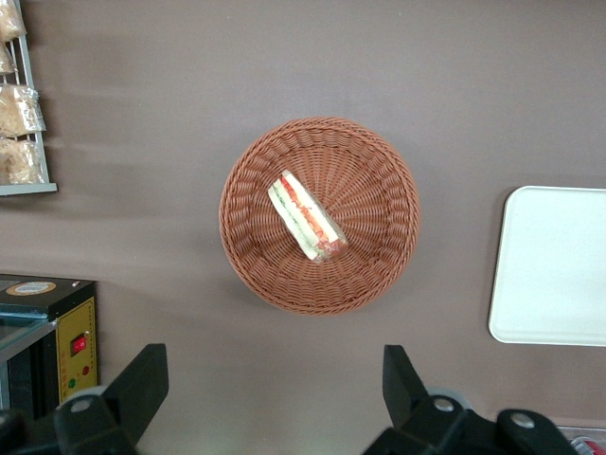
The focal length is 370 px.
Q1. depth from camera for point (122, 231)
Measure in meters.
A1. Roughly 0.601 meters from the viewpoint.

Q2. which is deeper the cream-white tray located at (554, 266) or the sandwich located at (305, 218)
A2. The farther one is the cream-white tray.

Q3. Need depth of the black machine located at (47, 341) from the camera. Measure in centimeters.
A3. Roughly 50.0 centimeters.

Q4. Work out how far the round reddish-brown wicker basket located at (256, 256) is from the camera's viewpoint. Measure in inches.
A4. 23.0 inches, roughly.

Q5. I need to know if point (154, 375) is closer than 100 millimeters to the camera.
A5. No

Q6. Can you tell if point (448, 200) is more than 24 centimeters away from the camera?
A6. Yes

